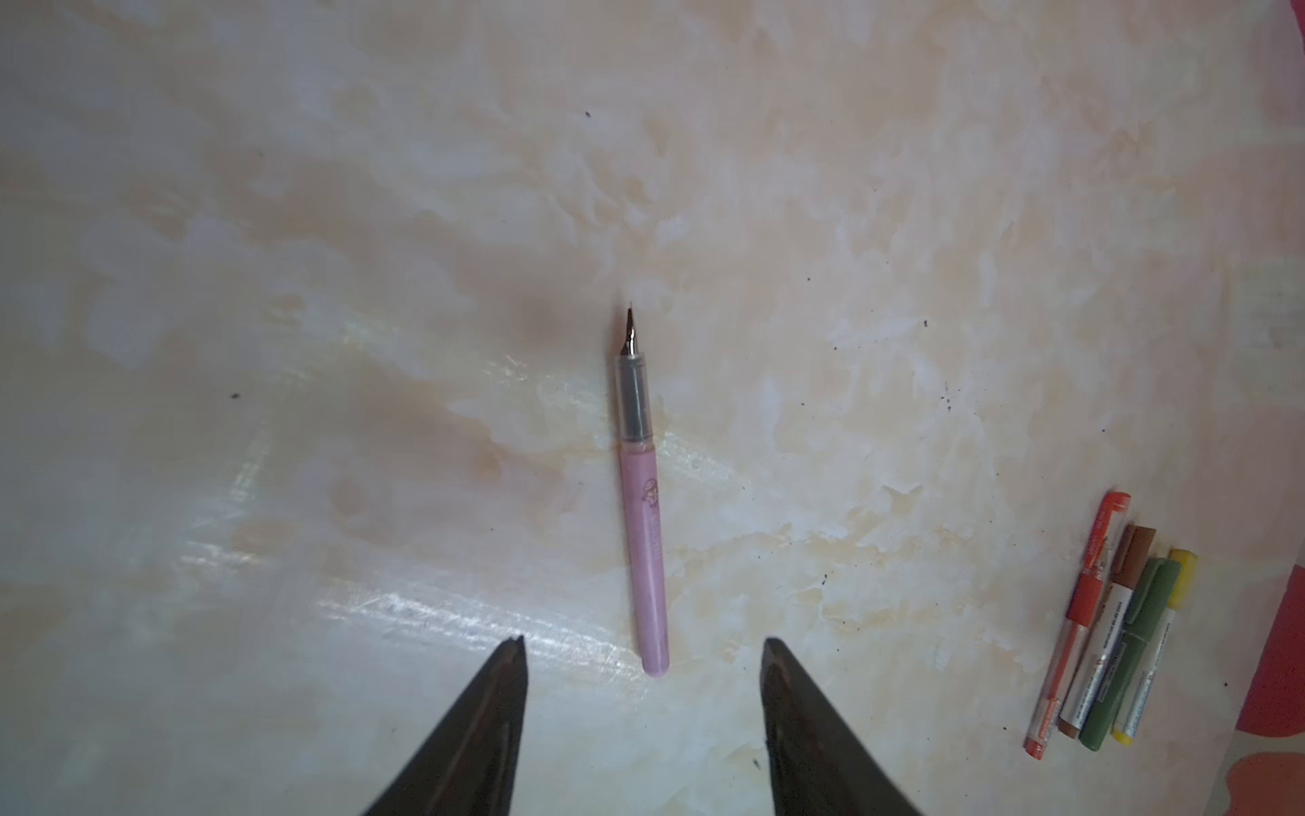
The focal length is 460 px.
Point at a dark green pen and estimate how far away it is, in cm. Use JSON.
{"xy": [1162, 570], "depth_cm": 32.7}
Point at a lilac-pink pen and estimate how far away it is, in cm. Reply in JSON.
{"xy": [632, 375], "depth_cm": 14.8}
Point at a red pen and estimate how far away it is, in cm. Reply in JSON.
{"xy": [1112, 511], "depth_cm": 29.7}
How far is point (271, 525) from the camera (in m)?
0.121
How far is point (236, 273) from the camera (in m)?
0.112
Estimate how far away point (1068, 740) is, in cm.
32.0
